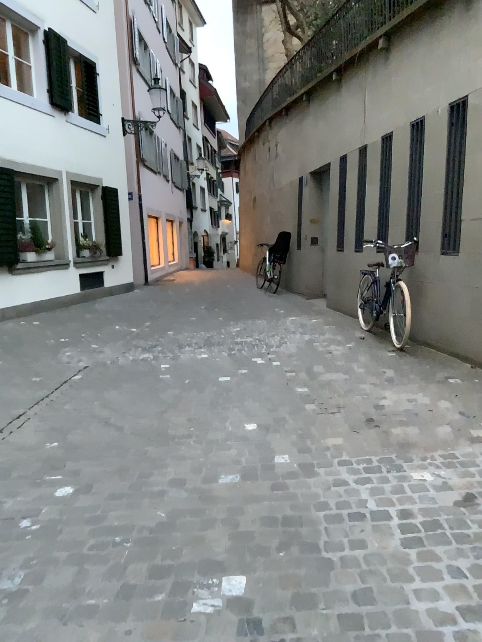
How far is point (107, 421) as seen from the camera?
3797mm

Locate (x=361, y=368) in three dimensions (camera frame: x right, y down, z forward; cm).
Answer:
(105, 48, 464)

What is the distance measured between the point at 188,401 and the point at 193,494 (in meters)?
1.49

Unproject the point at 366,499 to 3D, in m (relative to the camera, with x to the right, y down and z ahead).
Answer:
(0.58, 0.85, 2.46)

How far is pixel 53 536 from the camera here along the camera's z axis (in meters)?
2.36

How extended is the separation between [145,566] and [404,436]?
1.72 metres

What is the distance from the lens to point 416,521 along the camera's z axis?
7.37ft

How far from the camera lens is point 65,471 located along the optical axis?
3027mm

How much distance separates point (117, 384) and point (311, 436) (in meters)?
2.09

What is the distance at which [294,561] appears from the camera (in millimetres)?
2053

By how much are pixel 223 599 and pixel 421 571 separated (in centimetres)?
72

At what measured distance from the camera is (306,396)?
4.04m

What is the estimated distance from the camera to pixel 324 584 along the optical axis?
6.27 ft

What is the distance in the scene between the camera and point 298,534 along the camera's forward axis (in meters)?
2.23

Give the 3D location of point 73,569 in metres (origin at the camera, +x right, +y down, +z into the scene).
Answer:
(-0.66, 1.01, 2.11)

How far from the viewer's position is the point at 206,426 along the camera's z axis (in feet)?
11.7

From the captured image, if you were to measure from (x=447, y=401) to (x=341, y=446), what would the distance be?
41.0 inches
